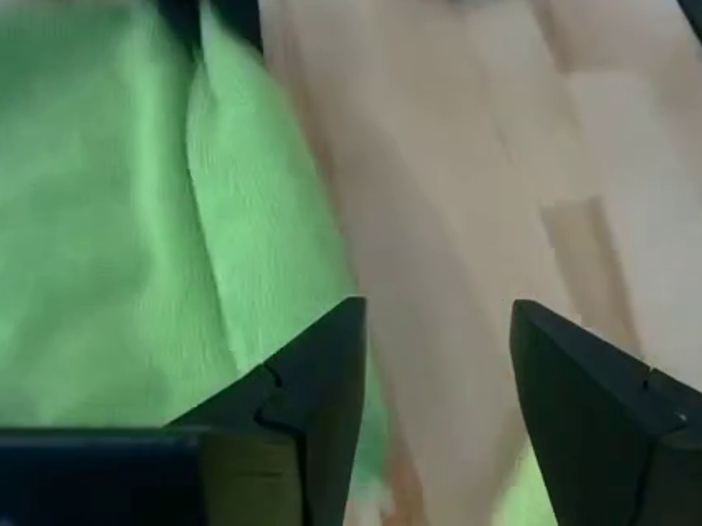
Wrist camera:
How far is the cloth seen at <139, 247> beyond where the jaws currently end, along the gripper axis? Tell me briefly.

The cloth seen at <139, 247>: 80 mm.

Find the left/right offset of the cloth seen at <139, 247> relative to the tips of the gripper. Tell me briefly.

103 mm to the left or so.

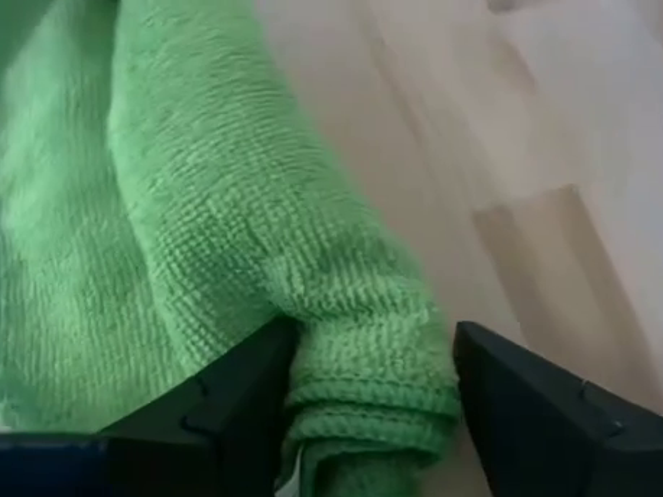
Find the left/right offset of the towel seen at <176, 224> relative to the tips of the gripper. Tell me briefly.

46 mm to the left or so.

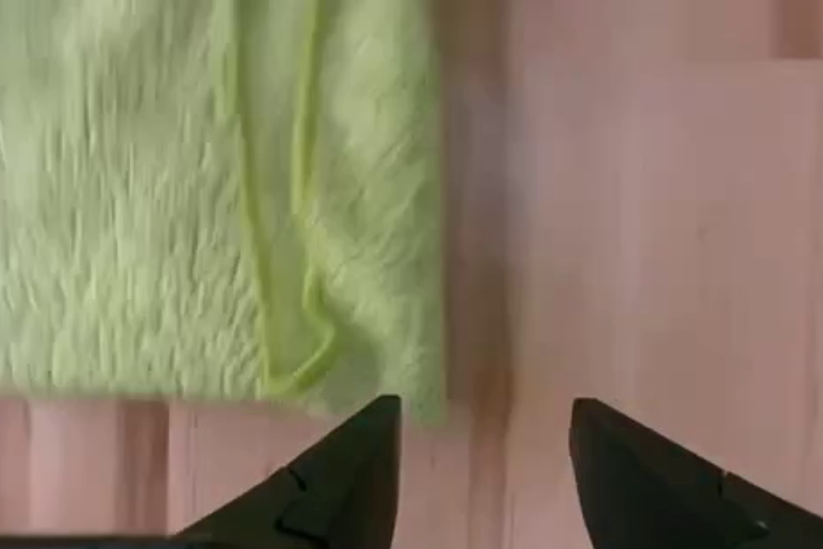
Find the left/right offset of the lime green towel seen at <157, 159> relative to the tips of the gripper. Tell me briefly.

88 mm to the left or so.

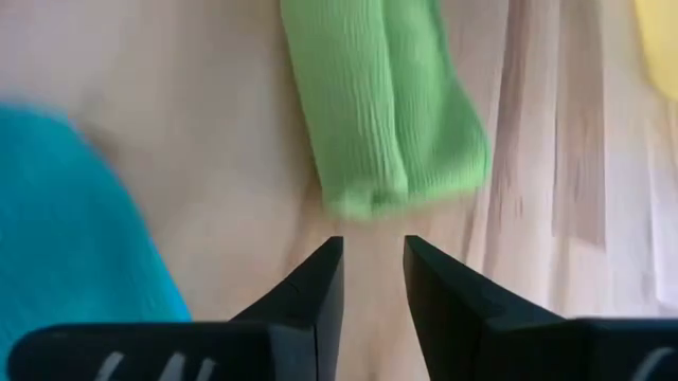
Find the left/right offset of the teal towel seen at <83, 271> relative to the tips of the gripper. Tell me briefly.

92 mm to the left or so.

